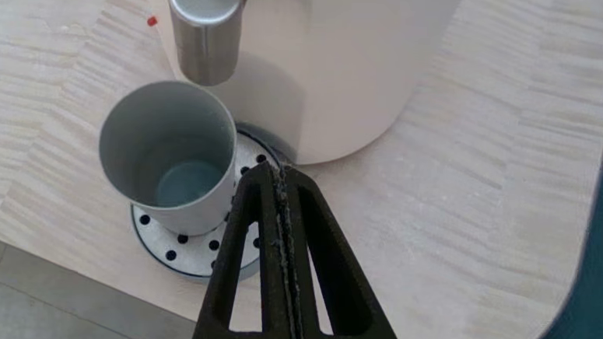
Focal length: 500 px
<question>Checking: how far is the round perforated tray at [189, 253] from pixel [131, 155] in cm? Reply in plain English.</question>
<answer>The round perforated tray at [189, 253] and pixel [131, 155] are 8.7 centimetres apart.</answer>
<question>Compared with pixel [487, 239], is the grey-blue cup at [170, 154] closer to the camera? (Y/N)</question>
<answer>Y</answer>
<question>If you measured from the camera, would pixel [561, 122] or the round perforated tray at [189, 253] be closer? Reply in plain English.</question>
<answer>Of pixel [561, 122] and the round perforated tray at [189, 253], the shallower in depth is the round perforated tray at [189, 253].</answer>
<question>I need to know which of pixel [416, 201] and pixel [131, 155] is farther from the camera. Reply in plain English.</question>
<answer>Of the two, pixel [416, 201] and pixel [131, 155], the farther is pixel [416, 201].</answer>
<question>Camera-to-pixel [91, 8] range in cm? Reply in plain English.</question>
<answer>Along the camera's viewing axis, pixel [91, 8] is 47.1 centimetres out.</answer>
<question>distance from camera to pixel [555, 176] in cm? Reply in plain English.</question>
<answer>The photo places pixel [555, 176] at a depth of 41.4 centimetres.</answer>
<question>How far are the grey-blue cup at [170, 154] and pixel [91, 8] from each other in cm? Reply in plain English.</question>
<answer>The grey-blue cup at [170, 154] and pixel [91, 8] are 22.3 centimetres apart.</answer>
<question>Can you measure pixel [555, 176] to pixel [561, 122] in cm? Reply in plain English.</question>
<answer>The distance of pixel [555, 176] from pixel [561, 122] is about 4.6 centimetres.</answer>
